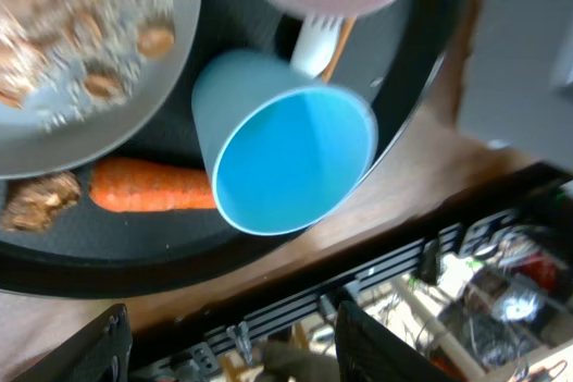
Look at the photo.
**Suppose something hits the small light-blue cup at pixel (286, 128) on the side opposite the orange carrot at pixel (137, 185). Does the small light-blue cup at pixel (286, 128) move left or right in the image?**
left

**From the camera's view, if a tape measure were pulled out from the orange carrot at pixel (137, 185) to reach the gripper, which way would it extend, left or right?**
right

